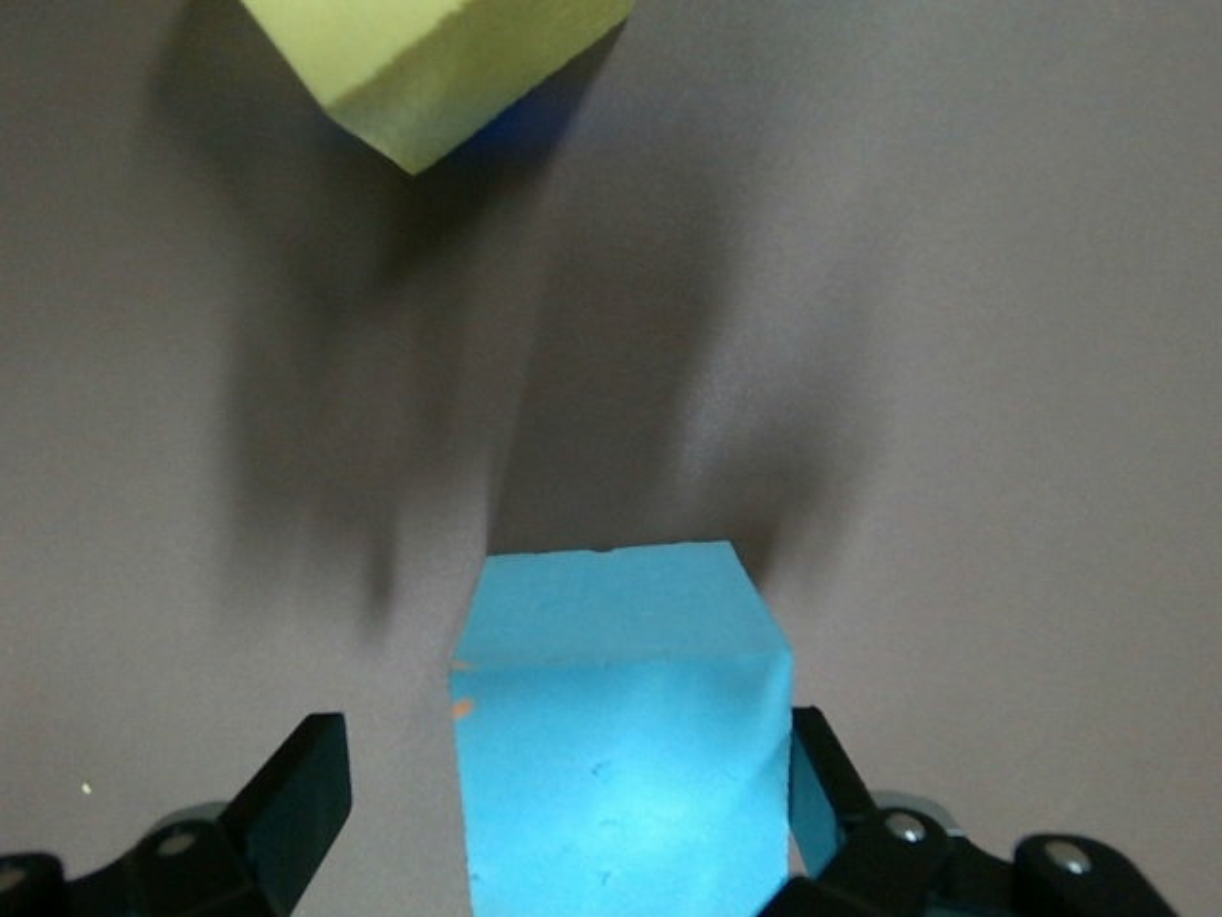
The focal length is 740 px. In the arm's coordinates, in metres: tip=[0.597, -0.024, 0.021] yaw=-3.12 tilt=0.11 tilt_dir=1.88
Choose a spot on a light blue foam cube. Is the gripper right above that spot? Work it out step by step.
Light blue foam cube: at (623, 736)
Going straight down, the gripper lands at: (566, 730)
Error right in the picture: about 0.011 m
Error up in the picture: about 0.019 m
Picture right, in the arm's axes = (cos(yaw), sin(yaw)) = (cos(-3.12), sin(-3.12)) = (-1.000, -0.022)
Picture up, in the arm's axes = (-sin(yaw), cos(yaw)) = (0.022, -1.000)
Move = error right * picture right + error up * picture up = 0.011 * (-1.000, -0.022) + 0.019 * (0.022, -1.000) = (-0.011, -0.019) m
Goal = tip + move = (0.597, -0.024) + (-0.011, -0.019) = (0.586, -0.043) m
Length of the move = sqrt((-0.011)^2 + (-0.019)^2) = 0.022 m
Lined up (within 0.02 m)? 0.022 >= 0.02, so no
